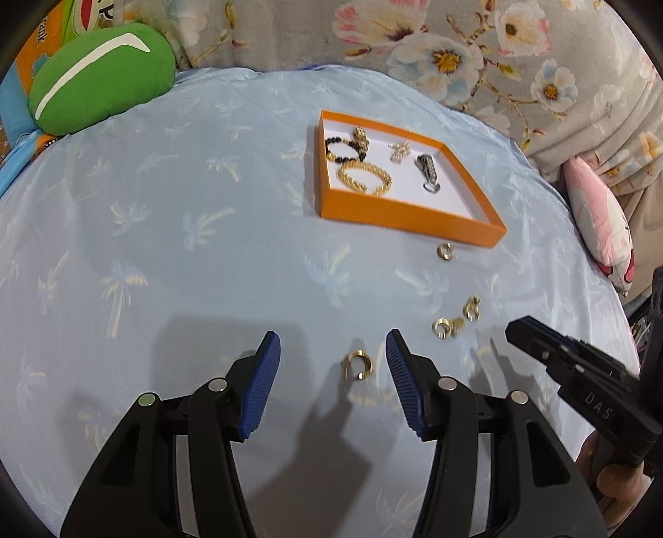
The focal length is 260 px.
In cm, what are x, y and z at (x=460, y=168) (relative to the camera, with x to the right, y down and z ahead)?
(18.8, -14.6, 31.6)

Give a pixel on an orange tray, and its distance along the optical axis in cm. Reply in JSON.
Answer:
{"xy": [408, 217], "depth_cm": 21.6}

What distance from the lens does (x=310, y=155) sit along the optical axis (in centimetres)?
27.5

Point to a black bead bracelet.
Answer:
(344,149)

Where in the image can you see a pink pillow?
(605, 224)

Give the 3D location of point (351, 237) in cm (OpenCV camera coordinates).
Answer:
(1.6, -2.6, 20.9)

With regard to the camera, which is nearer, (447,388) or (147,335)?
(447,388)

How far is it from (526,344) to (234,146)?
340 millimetres

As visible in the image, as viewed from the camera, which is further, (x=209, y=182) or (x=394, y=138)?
(x=394, y=138)

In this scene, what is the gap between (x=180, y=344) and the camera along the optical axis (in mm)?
125

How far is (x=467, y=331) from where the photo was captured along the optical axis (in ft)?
0.588

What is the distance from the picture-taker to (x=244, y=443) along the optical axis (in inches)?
4.08

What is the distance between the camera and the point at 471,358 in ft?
0.542

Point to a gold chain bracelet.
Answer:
(365, 176)

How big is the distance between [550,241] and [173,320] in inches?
21.69

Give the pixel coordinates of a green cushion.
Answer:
(100, 79)

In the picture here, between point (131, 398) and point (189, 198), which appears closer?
point (131, 398)

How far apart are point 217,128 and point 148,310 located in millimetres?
262

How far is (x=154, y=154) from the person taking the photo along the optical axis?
22.1cm

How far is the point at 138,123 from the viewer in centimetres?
25.7

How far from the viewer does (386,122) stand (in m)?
0.405

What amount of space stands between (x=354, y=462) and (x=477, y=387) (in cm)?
10.5

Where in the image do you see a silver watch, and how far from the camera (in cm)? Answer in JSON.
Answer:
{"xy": [429, 174], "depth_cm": 30.9}
